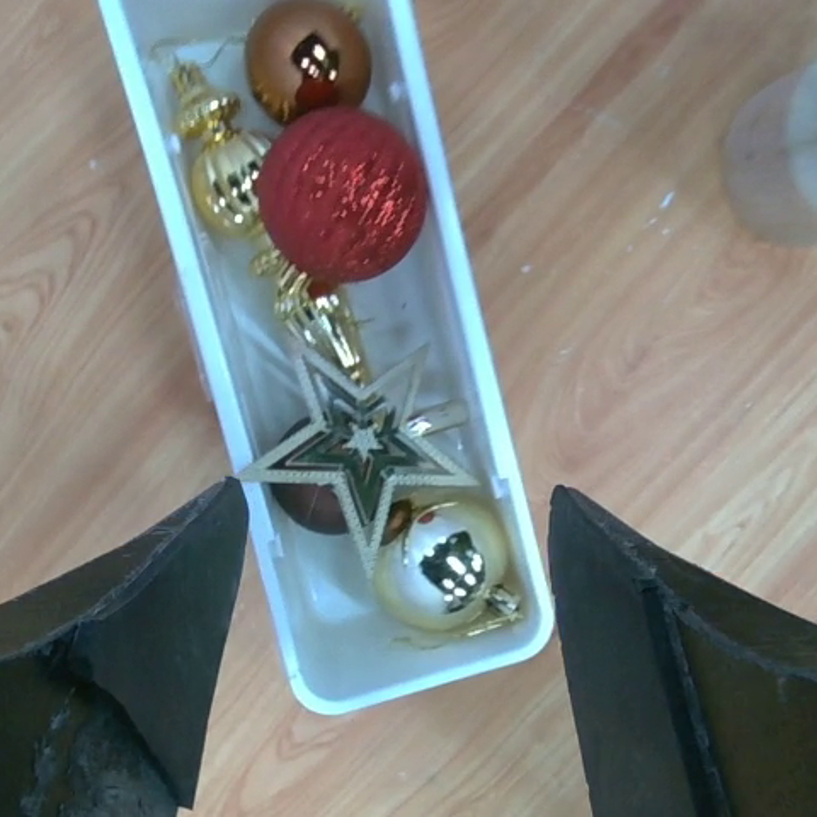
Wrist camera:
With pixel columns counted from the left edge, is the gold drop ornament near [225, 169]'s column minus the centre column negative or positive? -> negative
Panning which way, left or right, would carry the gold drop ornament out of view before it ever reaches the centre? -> right
